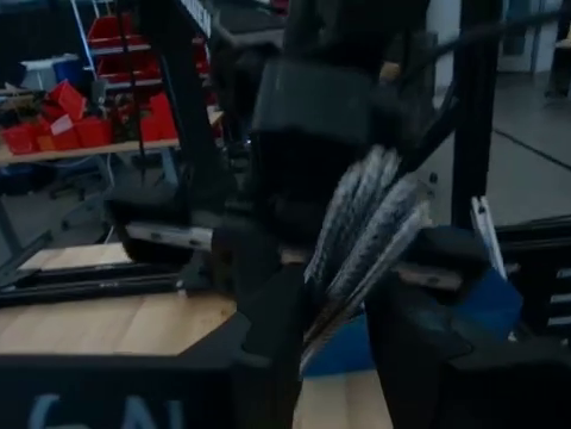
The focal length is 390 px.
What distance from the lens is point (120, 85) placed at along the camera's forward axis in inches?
146.52

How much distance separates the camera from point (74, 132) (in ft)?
6.475

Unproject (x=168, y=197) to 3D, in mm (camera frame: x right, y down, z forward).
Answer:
(-59, -9, 198)

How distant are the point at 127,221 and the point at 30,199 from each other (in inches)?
171.41

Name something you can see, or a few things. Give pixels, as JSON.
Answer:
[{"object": "grey braided cable", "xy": [369, 240]}]

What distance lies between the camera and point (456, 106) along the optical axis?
46.7cm

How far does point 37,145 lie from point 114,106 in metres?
0.469

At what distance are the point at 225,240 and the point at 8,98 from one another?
9.258 feet

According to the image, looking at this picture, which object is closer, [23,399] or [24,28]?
[23,399]

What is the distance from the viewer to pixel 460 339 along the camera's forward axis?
0.206ft

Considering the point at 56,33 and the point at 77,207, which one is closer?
the point at 77,207

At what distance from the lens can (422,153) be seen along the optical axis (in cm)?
50.4

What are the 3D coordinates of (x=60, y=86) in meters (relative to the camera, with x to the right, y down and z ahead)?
(-1.160, -0.659, 2.041)

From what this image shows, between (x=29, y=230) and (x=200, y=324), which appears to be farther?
(x=29, y=230)

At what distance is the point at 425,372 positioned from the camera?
0.067 m

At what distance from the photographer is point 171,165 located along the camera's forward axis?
2.333m

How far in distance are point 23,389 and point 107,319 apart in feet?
1.897

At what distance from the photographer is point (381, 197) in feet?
0.326
